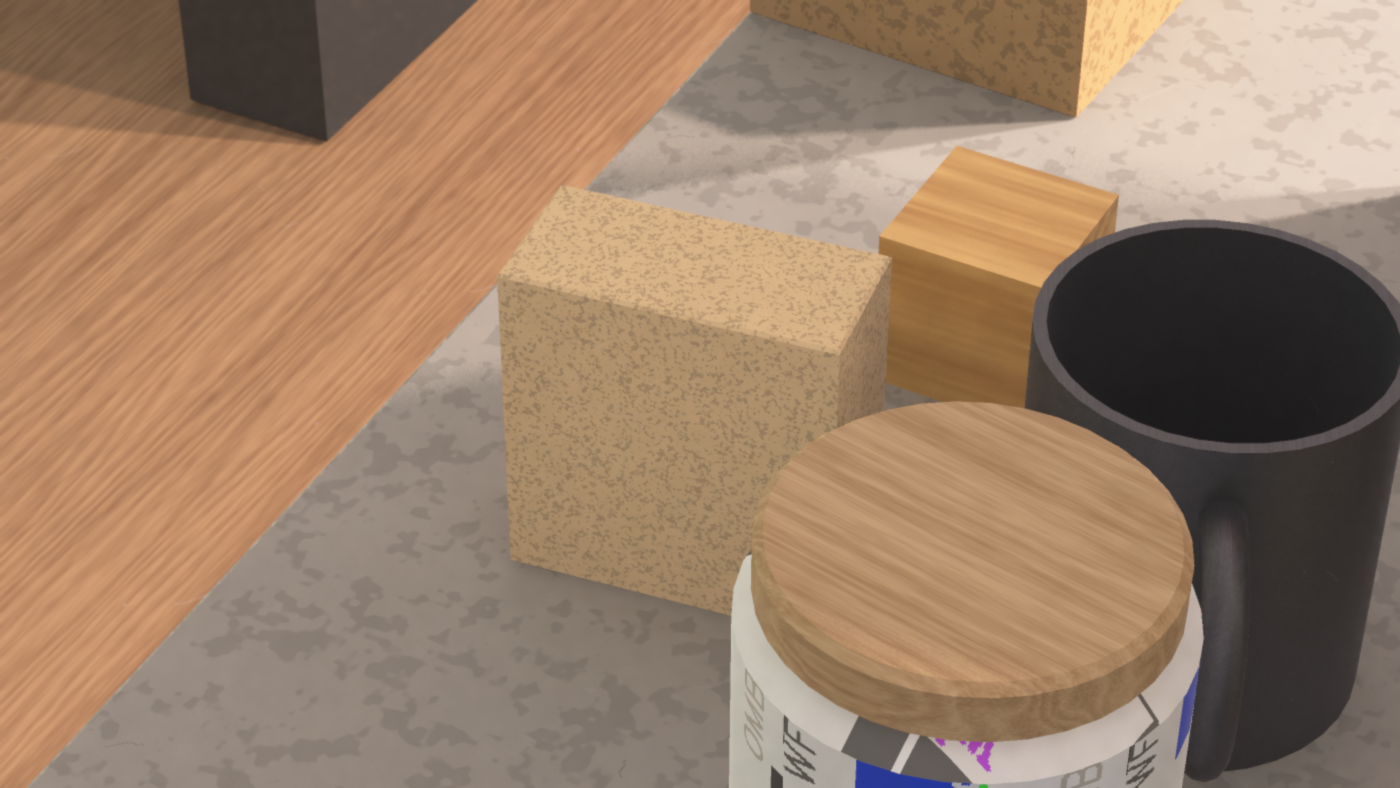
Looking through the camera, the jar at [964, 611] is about 56.0 centimeters away.
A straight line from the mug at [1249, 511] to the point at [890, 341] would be 16.5 centimeters long.
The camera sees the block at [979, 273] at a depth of 75.9 centimeters.
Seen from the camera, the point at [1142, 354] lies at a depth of 71.1 centimeters.
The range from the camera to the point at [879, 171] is 86.8 centimeters.
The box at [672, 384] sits 68.8 centimeters from the camera.
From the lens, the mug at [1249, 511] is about 63.9 centimeters away.
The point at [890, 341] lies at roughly 78.6 centimeters from the camera.
